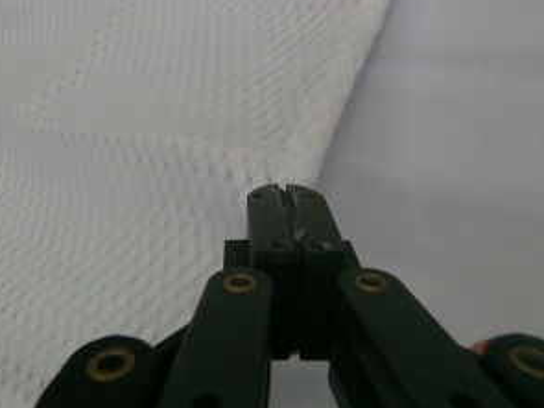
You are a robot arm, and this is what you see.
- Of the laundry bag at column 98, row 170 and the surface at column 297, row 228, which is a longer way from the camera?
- My answer is the laundry bag at column 98, row 170.
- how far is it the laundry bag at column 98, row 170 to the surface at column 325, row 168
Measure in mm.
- Estimated: 103mm.
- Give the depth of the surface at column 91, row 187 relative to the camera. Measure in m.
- Close to 0.177m.
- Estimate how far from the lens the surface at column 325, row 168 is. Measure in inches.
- Maybe 5.8in.
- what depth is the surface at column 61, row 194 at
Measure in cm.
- Roughly 18.2cm from the viewpoint.
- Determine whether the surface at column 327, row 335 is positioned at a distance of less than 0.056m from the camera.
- No
